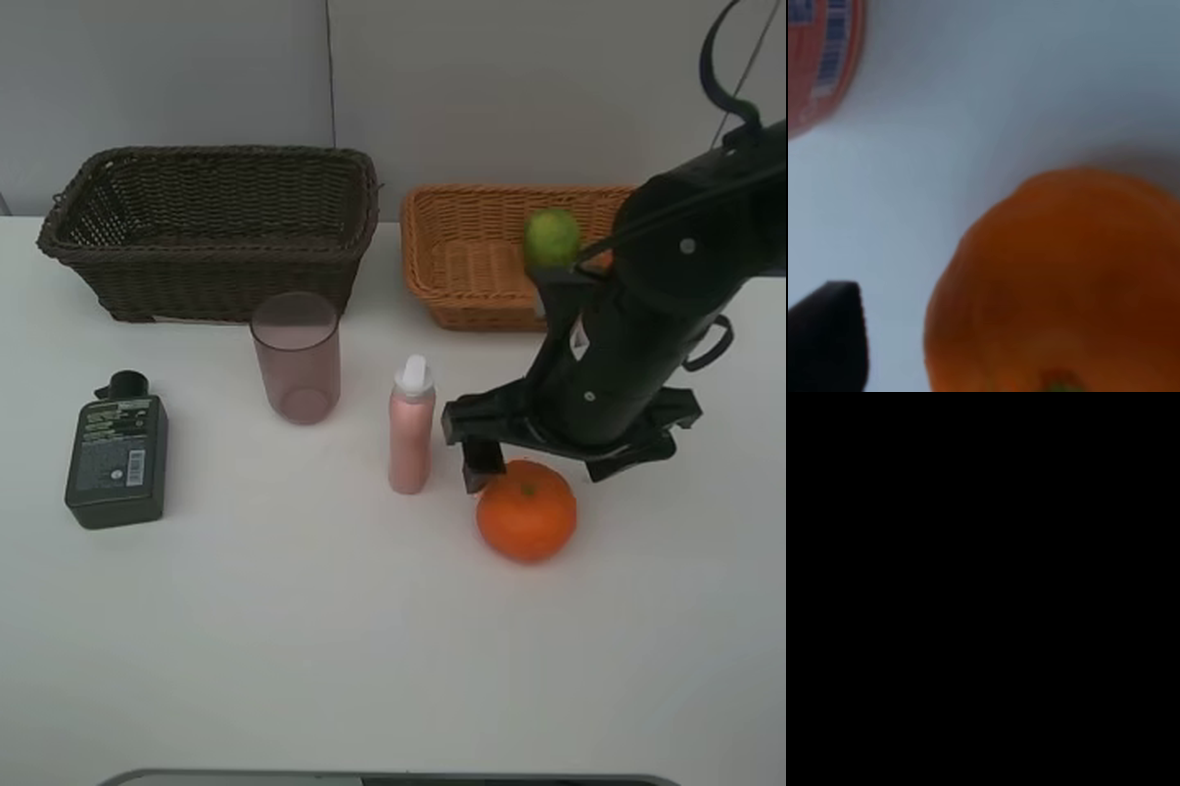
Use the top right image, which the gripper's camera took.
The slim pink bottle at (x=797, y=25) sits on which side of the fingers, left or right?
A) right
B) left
B)
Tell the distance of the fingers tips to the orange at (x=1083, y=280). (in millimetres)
6 millimetres
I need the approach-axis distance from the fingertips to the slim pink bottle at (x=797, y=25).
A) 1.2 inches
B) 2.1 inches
A)
